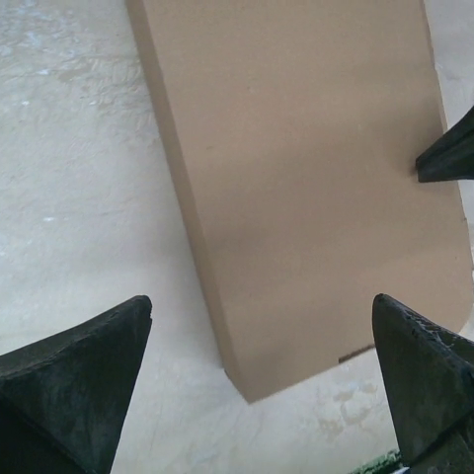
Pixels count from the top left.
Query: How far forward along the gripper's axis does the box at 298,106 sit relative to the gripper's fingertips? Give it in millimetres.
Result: 127 millimetres
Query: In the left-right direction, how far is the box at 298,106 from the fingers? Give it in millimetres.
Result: right 19 millimetres
